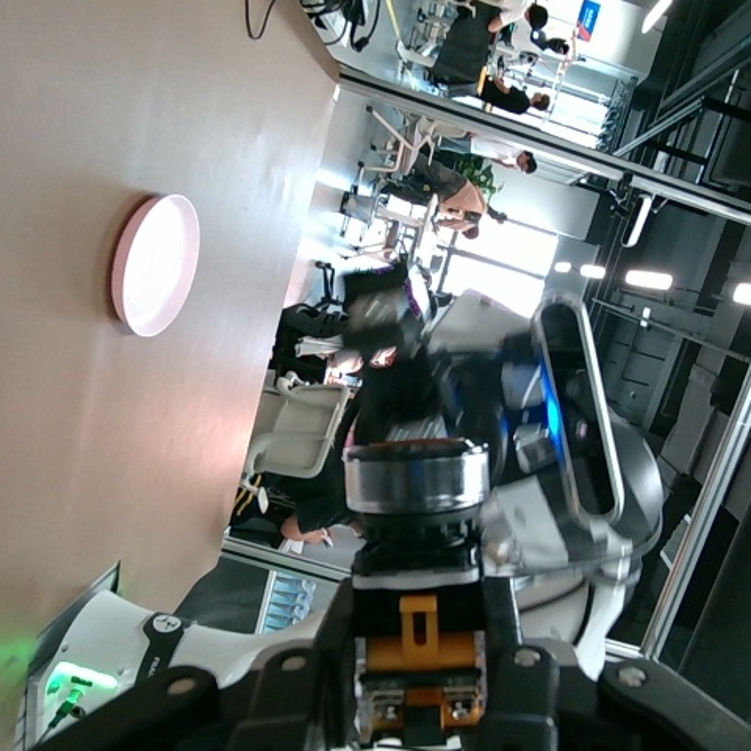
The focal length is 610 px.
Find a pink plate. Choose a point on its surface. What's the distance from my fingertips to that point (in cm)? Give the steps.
Where the fingertips would meet: pixel (426, 611), depth ~ 16.4 cm
Pink plate: pixel (155, 262), depth ~ 77.7 cm
Forward = object depth - fingertip depth = 77.7 - 16.4 = 61.3 cm
Right of the fingertips ~ -38.8 cm
Down from the fingertips ~ -21.7 cm
Distance = sqrt(forward**2 + right**2 + down**2) = sqrt(61.3**2 + (-38.8)**2 + (-21.7)**2) = 75.7 cm
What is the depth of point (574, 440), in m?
0.29
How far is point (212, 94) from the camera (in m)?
0.82
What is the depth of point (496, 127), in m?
1.37
